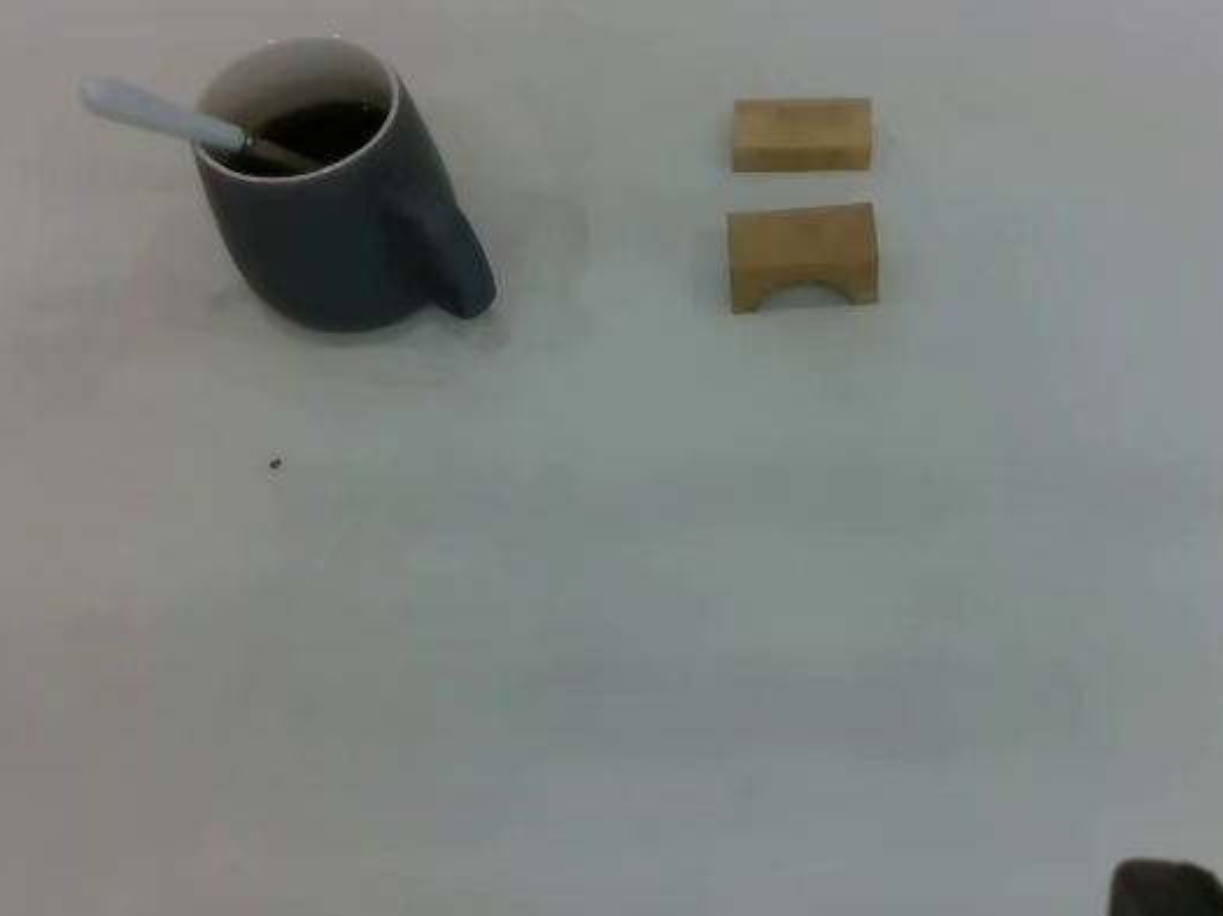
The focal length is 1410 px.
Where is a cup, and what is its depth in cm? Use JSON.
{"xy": [317, 222], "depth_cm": 52.1}
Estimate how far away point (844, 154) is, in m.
0.61
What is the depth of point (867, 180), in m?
0.62
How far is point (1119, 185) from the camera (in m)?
0.61
